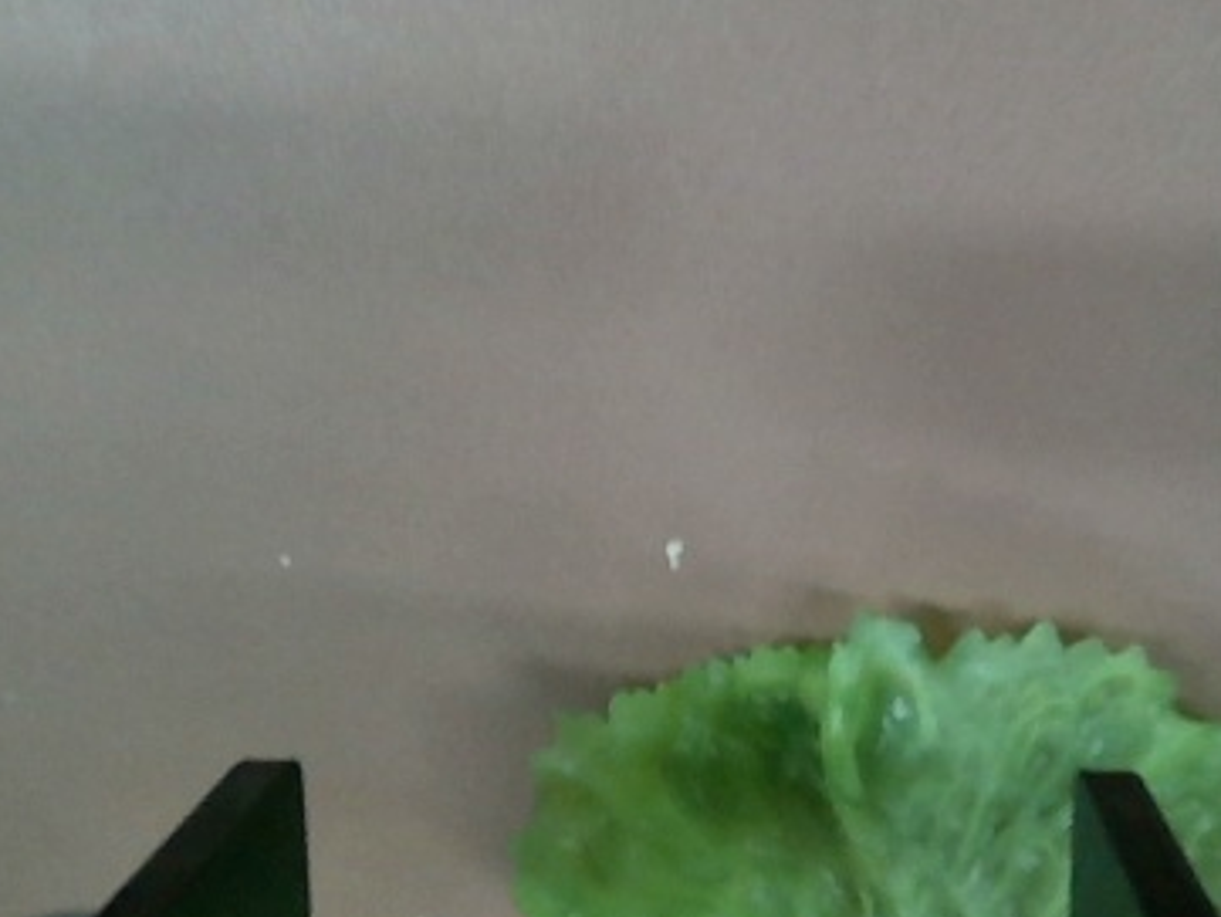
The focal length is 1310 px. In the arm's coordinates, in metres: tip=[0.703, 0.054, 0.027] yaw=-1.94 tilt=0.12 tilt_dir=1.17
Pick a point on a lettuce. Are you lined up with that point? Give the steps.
Lettuce: pixel (789, 867)
Where the gripper would land: (725, 734)
Gap right in the picture: about 0.009 m
Gap up in the picture: about -0.016 m
Picture right, in the arm's axes = (cos(yaw), sin(yaw)) = (cos(-1.94), sin(-1.94)) = (-0.361, -0.933)
Picture up, in the arm's axes = (-sin(yaw), cos(yaw)) = (0.933, -0.361)
Move = gap right * picture right + gap up * picture up = 0.009 * (-0.361, -0.933) + (-0.016) * (0.933, -0.361) = (-0.018, -0.003) m
Goal = tip + move = (0.703, 0.054) + (-0.018, -0.003) = (0.685, 0.051) m
Distance to move = sqrt((-0.018)^2 + (-0.003)^2) = 0.018 m
Lined up (within 0.02 m)? 0.018 < 0.02, so yes
